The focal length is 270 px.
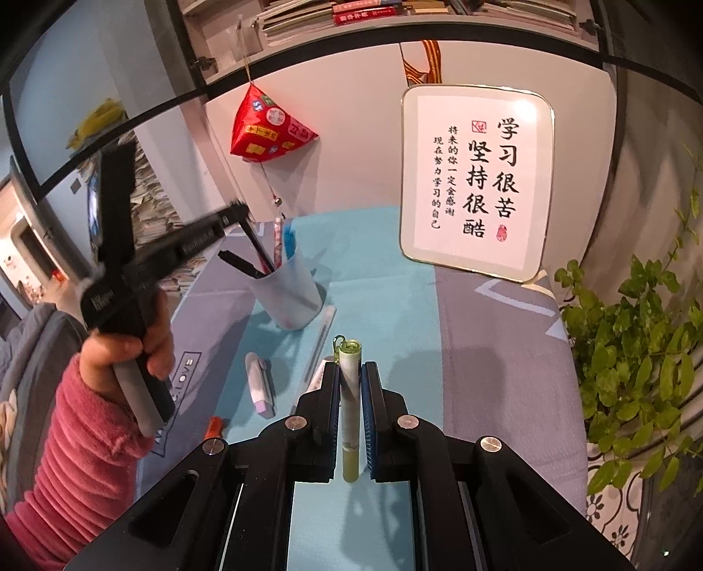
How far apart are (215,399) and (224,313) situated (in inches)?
5.60

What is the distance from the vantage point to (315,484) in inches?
8.03

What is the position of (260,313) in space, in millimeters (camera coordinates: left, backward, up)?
(125, -365, -19)

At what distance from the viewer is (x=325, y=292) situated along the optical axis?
363mm

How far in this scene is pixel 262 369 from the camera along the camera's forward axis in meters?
0.289

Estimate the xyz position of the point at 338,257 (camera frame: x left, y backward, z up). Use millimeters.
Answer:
(17, -407, 65)

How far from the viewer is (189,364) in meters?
0.331

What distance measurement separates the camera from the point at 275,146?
1.673ft

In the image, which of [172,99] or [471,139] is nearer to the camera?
[471,139]

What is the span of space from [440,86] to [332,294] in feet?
1.019

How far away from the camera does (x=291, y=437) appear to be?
7.2 centimetres

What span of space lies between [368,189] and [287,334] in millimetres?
484

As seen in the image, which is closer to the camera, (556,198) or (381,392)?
(381,392)

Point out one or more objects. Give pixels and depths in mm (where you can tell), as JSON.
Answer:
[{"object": "pink patterned pen", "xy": [277, 237], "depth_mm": 295}, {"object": "black pen", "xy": [259, 250]}, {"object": "clear ruler", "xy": [320, 346]}, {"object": "black marker", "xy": [237, 263]}, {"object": "leafy plant", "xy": [636, 351]}, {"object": "framed calligraphy board", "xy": [476, 185], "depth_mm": 279}]

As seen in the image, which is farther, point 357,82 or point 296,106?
point 296,106

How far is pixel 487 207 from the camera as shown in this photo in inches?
11.12

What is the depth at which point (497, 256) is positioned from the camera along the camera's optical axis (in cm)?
29.9
